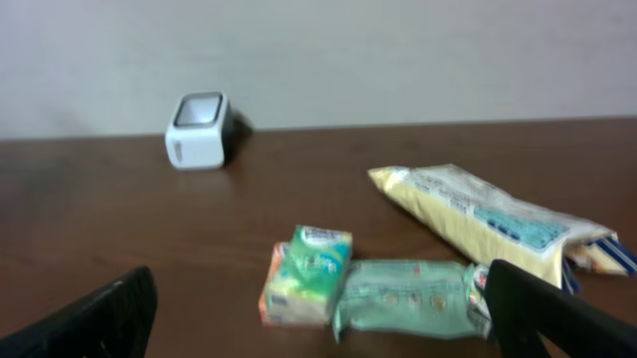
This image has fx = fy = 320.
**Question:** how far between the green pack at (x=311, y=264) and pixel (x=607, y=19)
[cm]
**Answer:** 61.3 centimetres

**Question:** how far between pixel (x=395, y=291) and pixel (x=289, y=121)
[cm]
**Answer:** 43.2 centimetres

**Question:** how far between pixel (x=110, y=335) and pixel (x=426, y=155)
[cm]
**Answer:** 48.1 centimetres

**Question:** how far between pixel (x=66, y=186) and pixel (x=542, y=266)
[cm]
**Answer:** 62.4 centimetres

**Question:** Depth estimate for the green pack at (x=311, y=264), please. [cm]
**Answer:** 25.4 centimetres

